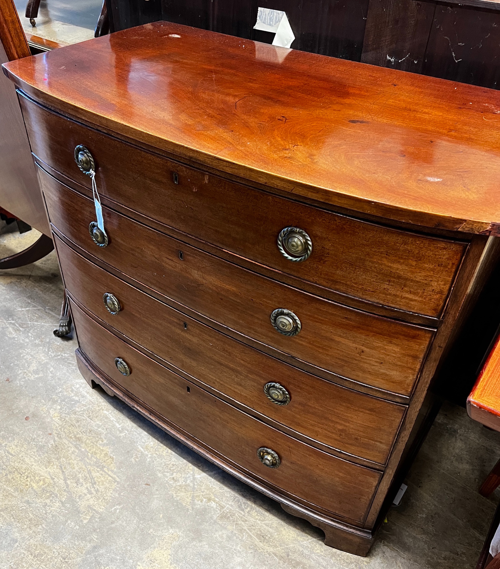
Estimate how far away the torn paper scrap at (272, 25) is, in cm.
135.2
